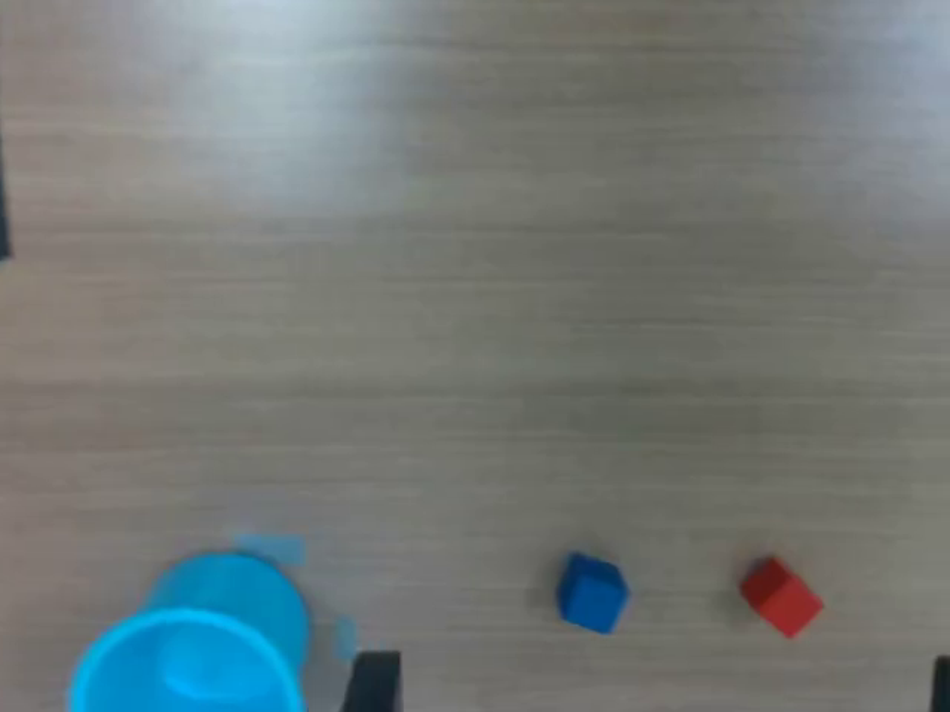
If a pointer landed on the red cube @ (774,589) when it was meant for the blue cube @ (591,592), which direction would correct it, right or left?
Answer:
Left
If this photo were rotated 90 degrees counterclockwise, would the red cube @ (774,589) end up above or below the blue cube @ (591,592)?
Answer:
Above
